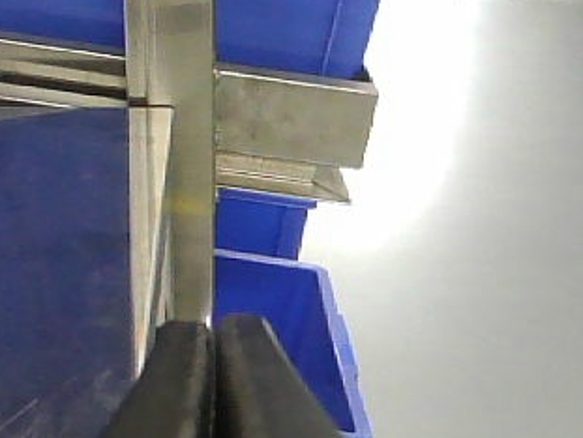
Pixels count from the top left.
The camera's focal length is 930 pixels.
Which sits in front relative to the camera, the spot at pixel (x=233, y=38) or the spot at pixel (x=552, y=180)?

The spot at pixel (x=233, y=38)

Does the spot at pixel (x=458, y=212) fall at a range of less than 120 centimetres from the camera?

No

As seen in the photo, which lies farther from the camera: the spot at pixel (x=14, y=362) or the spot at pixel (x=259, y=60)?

The spot at pixel (x=259, y=60)

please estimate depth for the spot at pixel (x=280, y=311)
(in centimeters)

127.6 centimetres

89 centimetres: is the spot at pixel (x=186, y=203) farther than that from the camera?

No

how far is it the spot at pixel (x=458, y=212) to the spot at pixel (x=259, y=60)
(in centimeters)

159.4 centimetres

